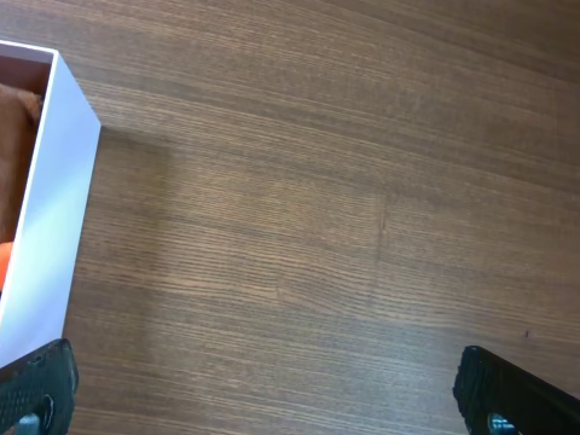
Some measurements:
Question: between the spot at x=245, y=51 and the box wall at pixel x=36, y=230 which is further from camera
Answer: spot at x=245, y=51

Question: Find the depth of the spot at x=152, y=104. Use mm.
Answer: 308

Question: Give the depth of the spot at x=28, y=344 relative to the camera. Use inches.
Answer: 7.8

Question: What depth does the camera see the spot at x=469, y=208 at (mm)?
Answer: 345

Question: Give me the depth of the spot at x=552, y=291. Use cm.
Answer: 34.3

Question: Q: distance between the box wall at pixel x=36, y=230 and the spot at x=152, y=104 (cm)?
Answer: 14.7

